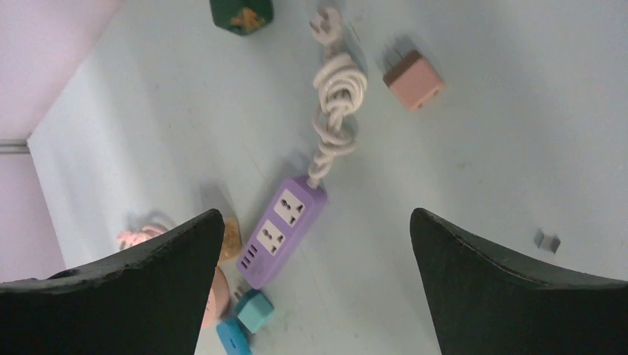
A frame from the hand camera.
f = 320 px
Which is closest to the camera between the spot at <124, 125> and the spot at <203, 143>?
The spot at <203, 143>.
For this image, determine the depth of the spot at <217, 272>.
0.47 m.
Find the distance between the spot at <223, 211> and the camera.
0.47 m.
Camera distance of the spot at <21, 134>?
0.78 m.
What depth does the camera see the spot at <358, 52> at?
0.35 m.
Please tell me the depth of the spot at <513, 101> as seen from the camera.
0.28 m.
